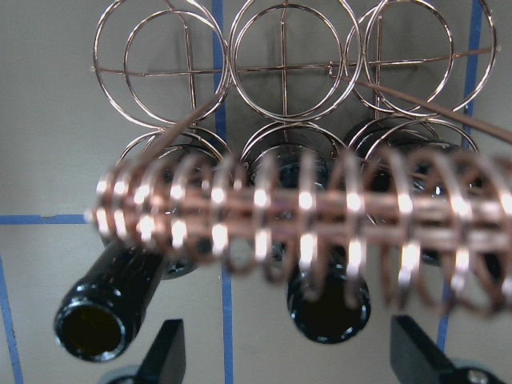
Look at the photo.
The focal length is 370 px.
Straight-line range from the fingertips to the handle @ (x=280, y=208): 5.6 centimeters.
